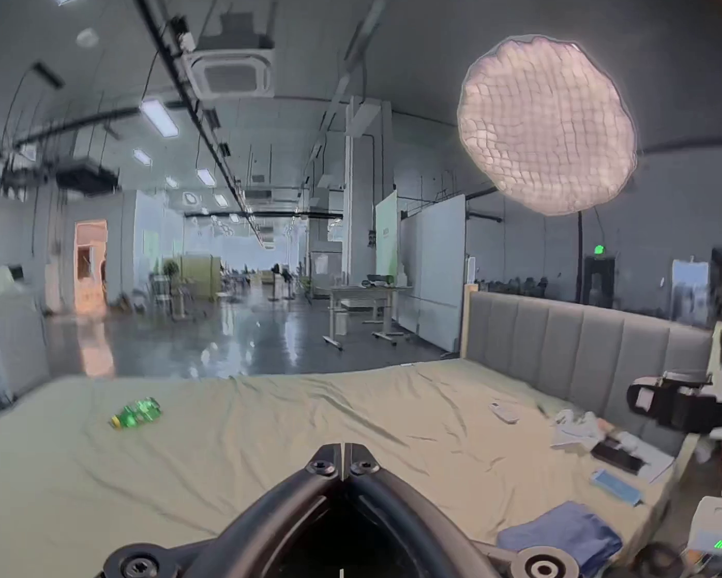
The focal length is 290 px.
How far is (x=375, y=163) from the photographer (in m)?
6.47

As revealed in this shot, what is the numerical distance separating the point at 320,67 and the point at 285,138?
105.66 inches

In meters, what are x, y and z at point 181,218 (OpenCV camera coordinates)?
(-4.384, -1.859, 6.321)

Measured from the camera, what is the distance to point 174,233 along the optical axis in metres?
6.21

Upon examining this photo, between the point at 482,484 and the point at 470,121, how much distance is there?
4.831ft

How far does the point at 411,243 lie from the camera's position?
4.37 meters

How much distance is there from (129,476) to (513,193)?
6.079 ft

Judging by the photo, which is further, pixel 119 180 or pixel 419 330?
pixel 119 180

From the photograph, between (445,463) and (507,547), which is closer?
(507,547)

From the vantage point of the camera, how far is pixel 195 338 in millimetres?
3682

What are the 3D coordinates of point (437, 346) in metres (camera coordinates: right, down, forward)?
(0.989, 0.727, 3.648)

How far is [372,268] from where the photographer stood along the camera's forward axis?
642.8cm

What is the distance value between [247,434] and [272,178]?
793.3cm

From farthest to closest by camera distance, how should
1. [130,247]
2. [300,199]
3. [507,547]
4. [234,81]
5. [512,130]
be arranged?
1. [300,199]
2. [130,247]
3. [234,81]
4. [512,130]
5. [507,547]

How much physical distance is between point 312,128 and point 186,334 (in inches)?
235.89

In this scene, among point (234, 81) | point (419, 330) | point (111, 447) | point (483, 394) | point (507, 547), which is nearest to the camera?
point (507, 547)

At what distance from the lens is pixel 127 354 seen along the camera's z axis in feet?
9.03

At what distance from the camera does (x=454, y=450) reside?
25.60 inches

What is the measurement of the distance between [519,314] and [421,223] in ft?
10.21

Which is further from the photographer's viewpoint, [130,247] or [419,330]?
[130,247]

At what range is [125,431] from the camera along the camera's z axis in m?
0.57

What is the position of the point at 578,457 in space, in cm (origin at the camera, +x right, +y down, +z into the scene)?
(58.7, 42.0, 55.4)

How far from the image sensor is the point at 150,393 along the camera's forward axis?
84.2 cm
